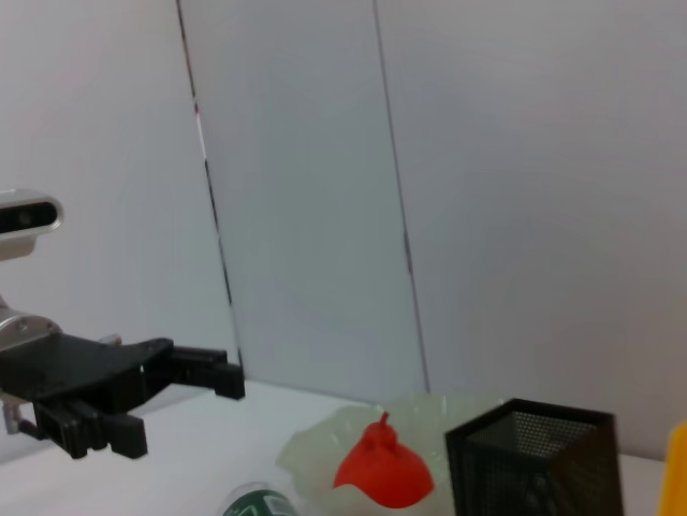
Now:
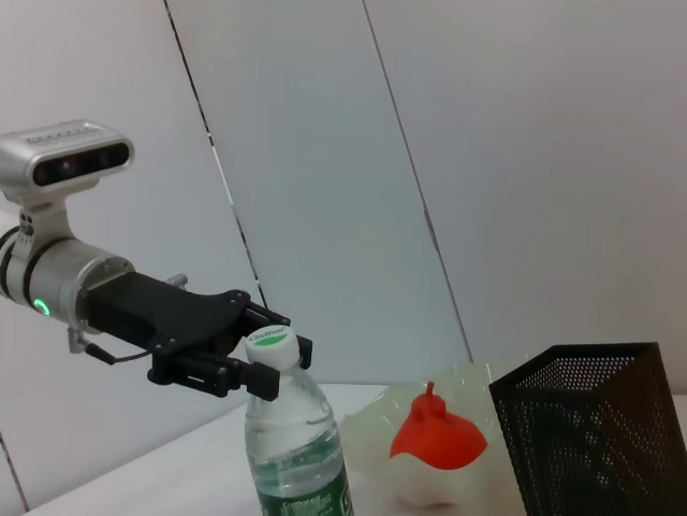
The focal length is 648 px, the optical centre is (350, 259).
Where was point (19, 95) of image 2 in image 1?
[7, 52]
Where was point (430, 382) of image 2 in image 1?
[386, 412]
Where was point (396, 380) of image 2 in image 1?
[351, 395]
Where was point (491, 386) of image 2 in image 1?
[446, 434]
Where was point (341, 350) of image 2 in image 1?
[300, 357]
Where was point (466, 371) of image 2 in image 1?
[422, 401]
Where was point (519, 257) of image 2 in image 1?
[490, 295]
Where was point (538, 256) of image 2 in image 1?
[509, 297]
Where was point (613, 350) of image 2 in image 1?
[571, 414]
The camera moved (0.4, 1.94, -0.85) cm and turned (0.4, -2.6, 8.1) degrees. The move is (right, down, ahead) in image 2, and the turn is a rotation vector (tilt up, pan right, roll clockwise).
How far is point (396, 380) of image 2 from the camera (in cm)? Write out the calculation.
Same point in image 1: (351, 395)
Lens distortion: small
With the camera's turn undone = (351, 395) rotated by (-0.4, 2.6, -8.1) degrees = (400, 396)
Disparity in y = 396 − 380 = 16 px
Pixels from centre = 396 − 259 = 137 px
Depth = (focal length × move down − pixels from centre × move ahead) / disparity = (648 × 1.94 − 137 × (-0.85)) / 16 = (1257.12 − (-116.45)) / 16 = 1373.57 / 16 = 85.8 cm
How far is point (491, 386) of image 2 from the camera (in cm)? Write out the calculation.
Same point in image 1: (446, 434)
Lens distortion: small
With the camera's turn undone = (446, 434) rotated by (-0.4, 2.6, -8.1) degrees = (501, 423)
Disparity in y = 423 − 386 = 37 px
Pixels from centre = 423 − 259 = 164 px
Depth = (focal length × move down − pixels from centre × move ahead) / disparity = (648 × 1.94 − 164 × (-0.85)) / 37 = (1257.12 − (-139.4)) / 37 = 1396.52 / 37 = 37.7 cm
